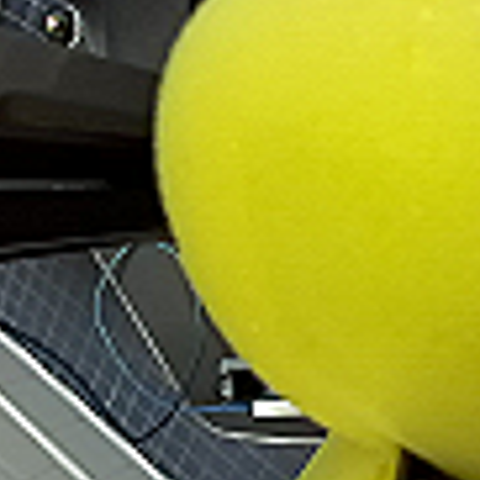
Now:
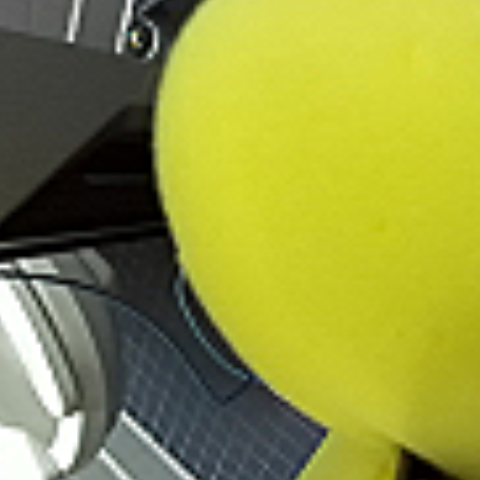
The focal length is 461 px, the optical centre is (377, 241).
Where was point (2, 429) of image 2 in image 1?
out of view
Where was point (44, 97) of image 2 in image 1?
out of view
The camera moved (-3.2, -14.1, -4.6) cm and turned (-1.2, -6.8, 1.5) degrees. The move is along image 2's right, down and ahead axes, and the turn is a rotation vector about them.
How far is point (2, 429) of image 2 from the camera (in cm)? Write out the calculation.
Same point in image 1: out of view, so can't triangulate
Estimated depth ≈ 56.7 cm
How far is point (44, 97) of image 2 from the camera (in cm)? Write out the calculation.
Same point in image 1: out of view, so can't triangulate
Estimated depth ≈ 17.3 cm
